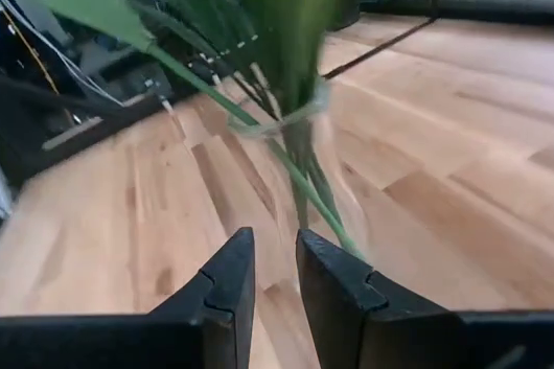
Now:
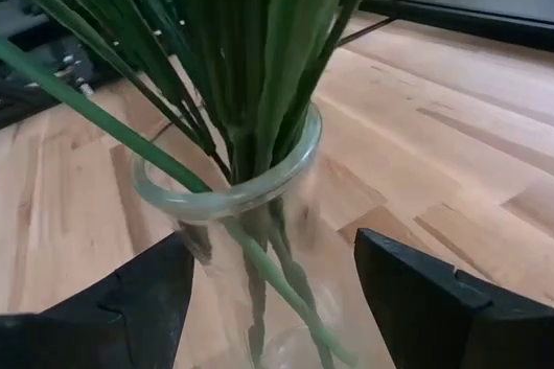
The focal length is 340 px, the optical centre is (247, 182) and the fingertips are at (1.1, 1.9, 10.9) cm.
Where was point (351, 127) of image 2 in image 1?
[394, 112]
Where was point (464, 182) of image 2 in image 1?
[493, 145]
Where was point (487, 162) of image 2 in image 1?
[515, 128]
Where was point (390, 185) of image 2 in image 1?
[427, 153]
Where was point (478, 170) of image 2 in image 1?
[506, 135]
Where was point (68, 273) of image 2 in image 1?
[170, 235]
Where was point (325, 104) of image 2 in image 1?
[372, 97]
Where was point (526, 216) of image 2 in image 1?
[546, 166]
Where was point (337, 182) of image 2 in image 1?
[381, 154]
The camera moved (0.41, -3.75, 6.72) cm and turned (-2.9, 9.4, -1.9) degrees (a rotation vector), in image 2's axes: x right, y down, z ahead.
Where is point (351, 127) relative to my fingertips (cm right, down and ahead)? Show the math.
In image 1: (394, 112)
Lens distortion: small
With the camera's turn undone = (394, 112) rotated by (2.9, -9.4, 1.9) degrees = (335, 102)
Shift in y = 102 - 127 = -25 px
Pixels from centre = 102 - 182 = -80 px
Depth = (focal length * move down - pixels from centre * move ahead) / shift = (340 * (-3.75) - (-80) * 6.72) / (-25) = (-1275 - (-537.6)) / (-25) = -737.4 / (-25) = 29.5 cm
Right of the camera = (x - centre x) * depth / focal length = (351 - 247) * 29.5 / 340 = 9.0 cm
Down from the camera = (y - centre y) * depth / focal length = (127 - 182) * 29.5 / 340 = -4.8 cm
From the fingertips = (right, down, depth) - fingertips = (9.0, -4.8, 29.5) - (1.1, 1.9, 10.9) = (7.9, -6.7, 18.6) cm
Would closing now pinch that exact spot? no
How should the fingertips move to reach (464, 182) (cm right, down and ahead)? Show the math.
In image 1: (493, 145)
Lens distortion: small
With the camera's turn undone = (493, 145) rotated by (2.9, -9.4, 1.9) degrees = (419, 138)
Shift in x = 419 - 464 = -45 px
Pixels from centre = 419 - 247 = 172 px
Depth = (focal length * move right - pixels from centre * move ahead) / shift = (340 * 0.41 - 172 * 6.72) / (-45) = (139.4 - 1155.84) / (-45) = -1016.44 / (-45) = 22.6 cm
Right of the camera = (x - centre x) * depth / focal length = (464 - 247) * 22.6 / 340 = 14.4 cm
Down from the camera = (y - centre y) * depth / focal length = (182 - 182) * 22.6 / 340 = 0.0 cm
From the fingertips = (right, down, depth) - fingertips = (14.4, 0.0, 22.6) - (1.1, 1.9, 10.9) = (13.3, -1.9, 11.7) cm
Would closing now pinch that exact spot? no
